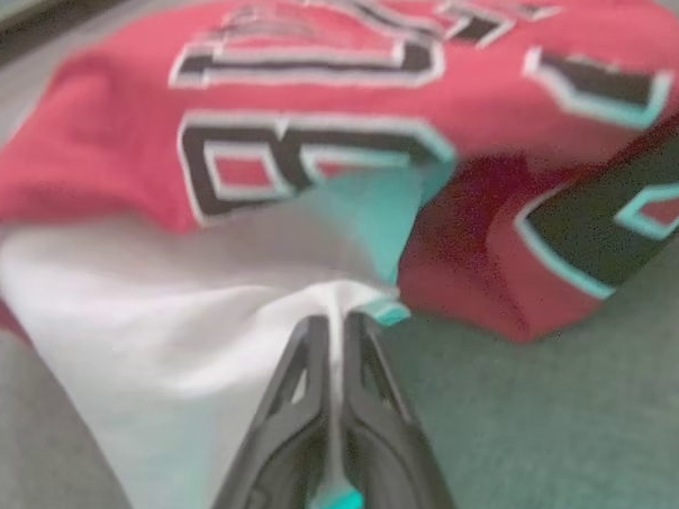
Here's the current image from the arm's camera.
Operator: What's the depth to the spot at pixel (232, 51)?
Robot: Roughly 13.4cm
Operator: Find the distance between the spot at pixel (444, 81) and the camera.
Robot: Roughly 11.3cm
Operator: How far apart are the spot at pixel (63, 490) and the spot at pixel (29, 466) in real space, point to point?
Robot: Roughly 1.6cm
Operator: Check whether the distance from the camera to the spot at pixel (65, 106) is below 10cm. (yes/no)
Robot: No
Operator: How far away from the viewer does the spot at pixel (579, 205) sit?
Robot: Roughly 12.4cm
